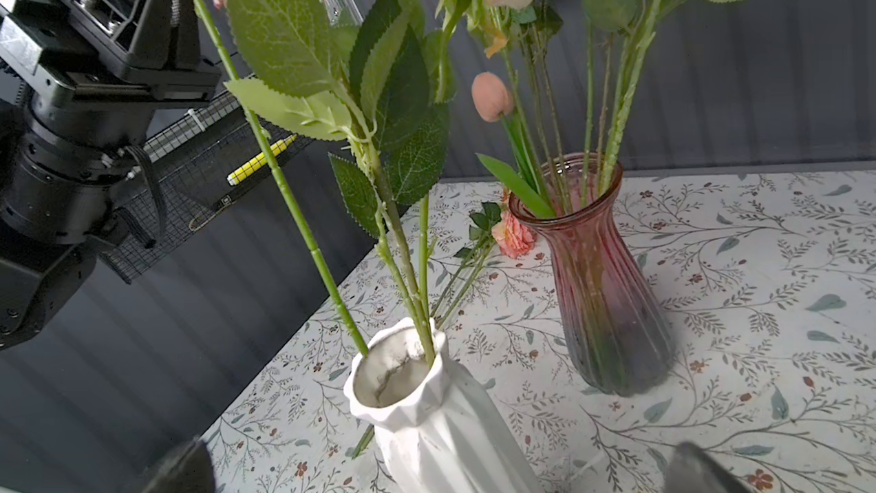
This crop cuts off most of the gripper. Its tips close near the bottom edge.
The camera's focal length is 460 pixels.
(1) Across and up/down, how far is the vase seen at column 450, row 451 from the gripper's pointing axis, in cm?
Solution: It's 1.0 centimeters right and 15.7 centimeters down in the gripper's frame.
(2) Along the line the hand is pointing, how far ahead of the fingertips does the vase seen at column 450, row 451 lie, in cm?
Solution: Close to 12.1 centimeters.
